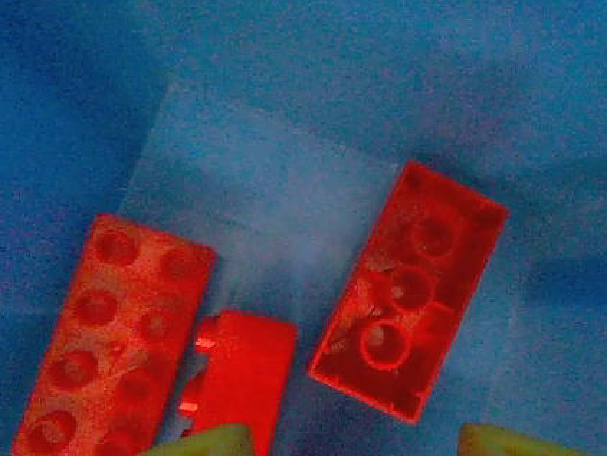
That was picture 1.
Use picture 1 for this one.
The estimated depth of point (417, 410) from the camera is 0.142 m.
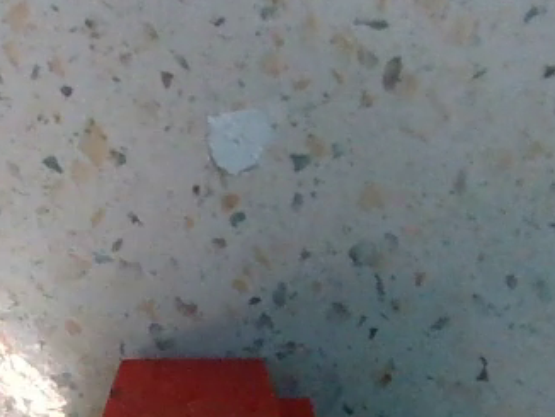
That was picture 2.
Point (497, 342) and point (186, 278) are 0.041 m apart.
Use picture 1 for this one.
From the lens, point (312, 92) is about 0.143 m away.
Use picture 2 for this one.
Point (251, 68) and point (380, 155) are 0.019 m apart.
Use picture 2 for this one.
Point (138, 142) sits 0.084 m from the camera.
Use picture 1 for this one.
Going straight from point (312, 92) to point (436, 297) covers 0.063 m.
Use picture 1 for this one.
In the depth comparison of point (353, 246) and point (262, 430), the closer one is point (262, 430).
